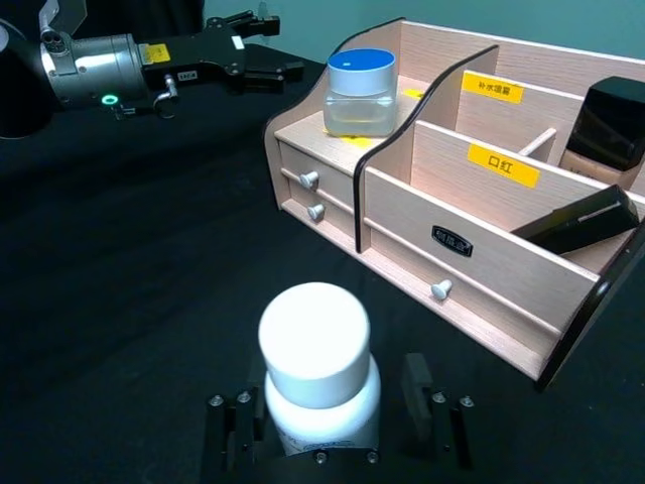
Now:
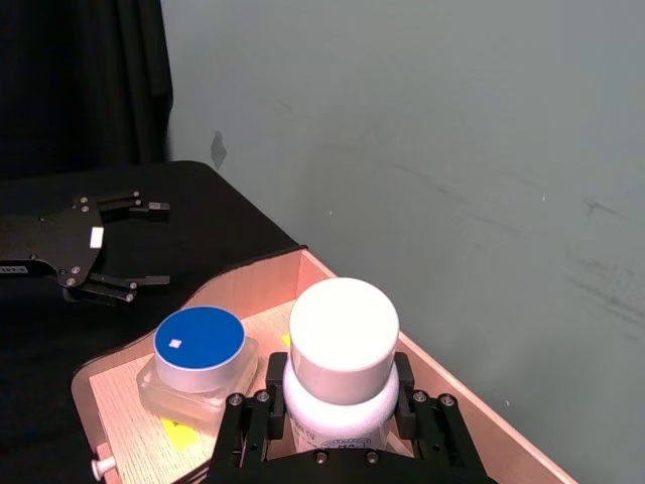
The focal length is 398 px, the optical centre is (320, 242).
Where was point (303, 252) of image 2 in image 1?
[403, 21]
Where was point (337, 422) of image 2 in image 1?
moved
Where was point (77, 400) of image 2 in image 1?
[268, 153]
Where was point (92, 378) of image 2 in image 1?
[277, 132]
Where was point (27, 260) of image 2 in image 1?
[198, 63]
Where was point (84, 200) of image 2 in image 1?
[215, 20]
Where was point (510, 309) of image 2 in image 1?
[588, 32]
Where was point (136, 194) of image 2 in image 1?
[250, 12]
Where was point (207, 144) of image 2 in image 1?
hidden
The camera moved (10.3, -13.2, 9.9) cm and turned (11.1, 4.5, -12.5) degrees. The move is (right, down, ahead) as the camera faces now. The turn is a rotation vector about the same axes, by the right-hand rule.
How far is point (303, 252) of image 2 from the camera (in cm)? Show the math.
Match in image 1: (403, 21)
Lens distortion: small
Without the rotation = (403, 21) rotated by (-11.1, -4.5, 12.5) degrees = (399, 132)
Shift in y = 132 - 252 = -120 px
Pixels from centre = 132 - 242 = -110 px
Depth = (focal length × move down - pixels from centre × move ahead) / shift = (398 × (-13.2) - (-110) × 9.9) / (-120) = (-5253.6 - (-1089)) / (-120) = -4164.6 / (-120) = 34.7 cm
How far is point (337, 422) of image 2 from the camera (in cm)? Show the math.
Match in image 1: it moved, so can't triangulate
Estimated depth ≈ 12.7 cm
